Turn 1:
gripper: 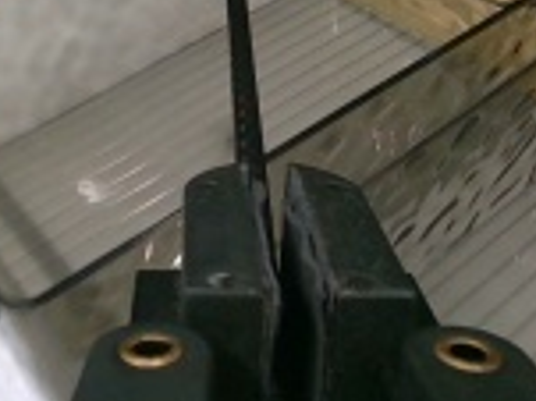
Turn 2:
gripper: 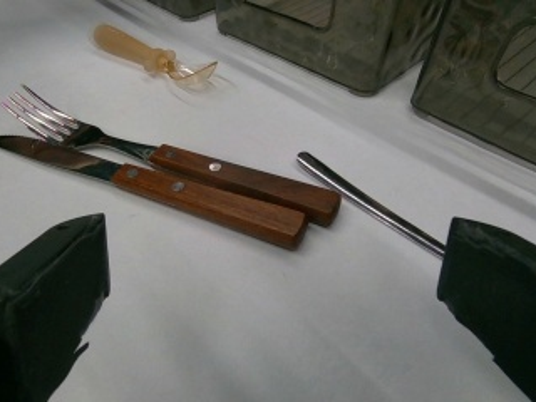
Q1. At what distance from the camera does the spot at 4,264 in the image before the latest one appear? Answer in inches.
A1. around 12.1 inches

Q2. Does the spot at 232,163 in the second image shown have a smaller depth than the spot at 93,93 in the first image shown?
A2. yep

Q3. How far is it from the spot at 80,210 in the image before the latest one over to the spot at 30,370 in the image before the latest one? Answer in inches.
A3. around 3.3 inches

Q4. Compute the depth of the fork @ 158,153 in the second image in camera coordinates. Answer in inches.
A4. around 7.3 inches

